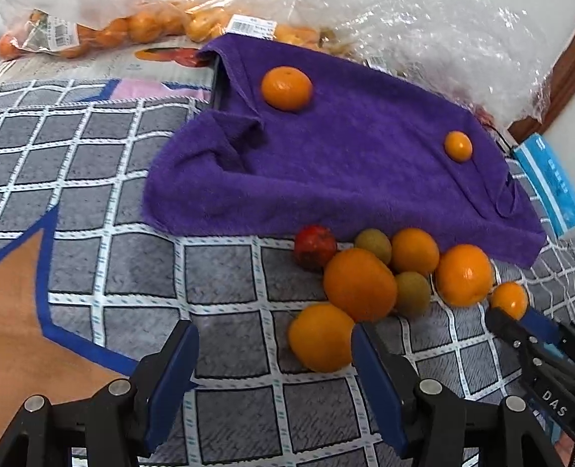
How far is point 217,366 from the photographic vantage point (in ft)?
0.408

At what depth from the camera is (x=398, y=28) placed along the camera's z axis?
296 millimetres

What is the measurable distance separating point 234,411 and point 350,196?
0.121 m

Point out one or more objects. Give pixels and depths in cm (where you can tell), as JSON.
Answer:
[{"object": "blue tissue pack", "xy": [553, 185]}, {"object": "red fruit", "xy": [315, 247], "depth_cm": 16.2}, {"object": "purple towel", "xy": [341, 165], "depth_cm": 22.8}, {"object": "small orange", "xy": [508, 299], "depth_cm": 18.6}]

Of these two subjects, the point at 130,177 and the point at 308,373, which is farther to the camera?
the point at 130,177

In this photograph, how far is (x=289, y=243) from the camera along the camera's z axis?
178mm

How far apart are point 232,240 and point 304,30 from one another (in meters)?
0.295

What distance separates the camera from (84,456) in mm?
81

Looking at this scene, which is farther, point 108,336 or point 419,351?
point 419,351

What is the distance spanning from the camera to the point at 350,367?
0.481 ft

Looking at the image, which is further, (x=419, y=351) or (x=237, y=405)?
(x=419, y=351)

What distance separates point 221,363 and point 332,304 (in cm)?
6.0

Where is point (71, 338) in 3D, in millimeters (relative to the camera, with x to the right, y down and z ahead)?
(-96, 46, 107)

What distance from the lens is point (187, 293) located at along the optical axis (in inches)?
5.62

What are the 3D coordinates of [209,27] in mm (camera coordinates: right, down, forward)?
(-87, -237, 289)

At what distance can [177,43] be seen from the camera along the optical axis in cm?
29.0

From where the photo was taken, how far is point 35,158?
15.4cm

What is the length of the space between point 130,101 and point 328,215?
0.178m
